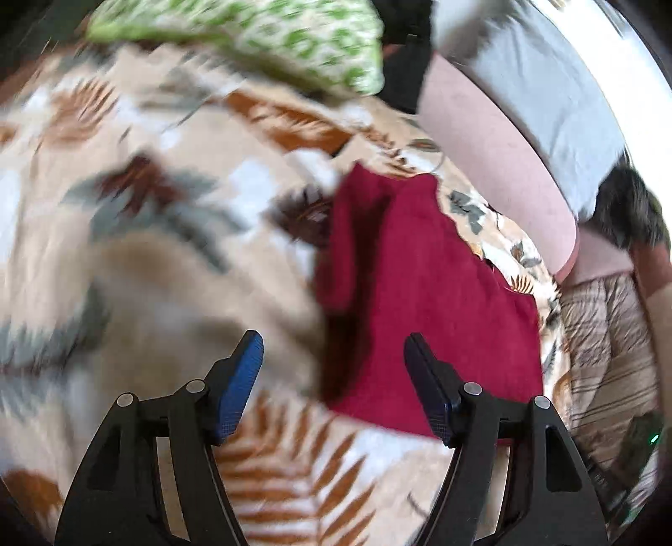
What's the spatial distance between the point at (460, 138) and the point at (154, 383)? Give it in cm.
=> 58.8cm
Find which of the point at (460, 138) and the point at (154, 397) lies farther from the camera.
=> The point at (460, 138)
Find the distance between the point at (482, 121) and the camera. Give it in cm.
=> 40.8cm
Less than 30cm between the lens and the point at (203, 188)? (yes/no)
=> Yes
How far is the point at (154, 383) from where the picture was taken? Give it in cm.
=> 11.4cm
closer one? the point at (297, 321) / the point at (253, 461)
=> The point at (253, 461)
